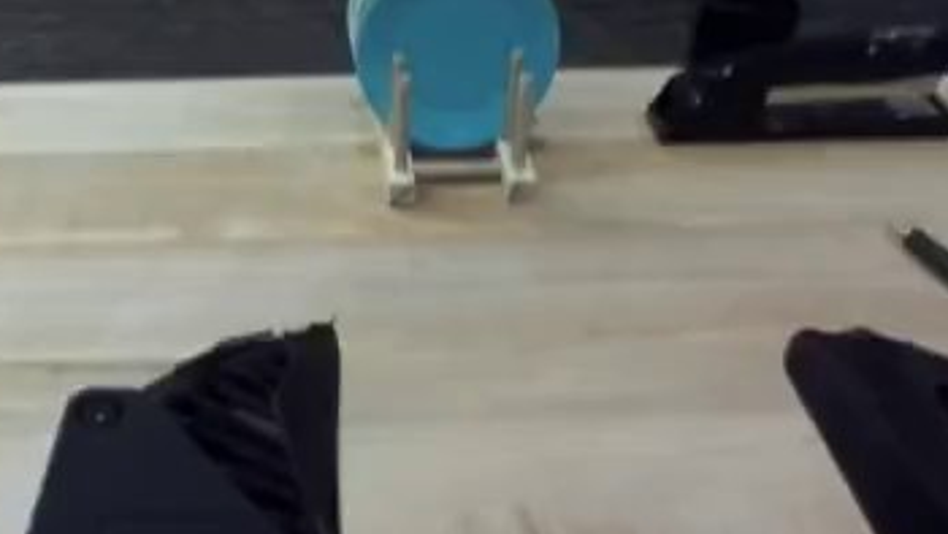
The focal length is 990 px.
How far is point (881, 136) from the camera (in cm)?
60.4
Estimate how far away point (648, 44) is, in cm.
258.8
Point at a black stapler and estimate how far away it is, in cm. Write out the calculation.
Pixel: (832, 88)
Endpoints: (661, 89), (937, 82)
Apparent size = √((937 − 661)² + (89 − 82)²) = 276 px
Physical size ≈ 16.3 cm
Distance from the camera = focal length × physical size / apparent size = 990 × 16.3 / 276 = 58.5 cm
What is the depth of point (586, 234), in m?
0.538
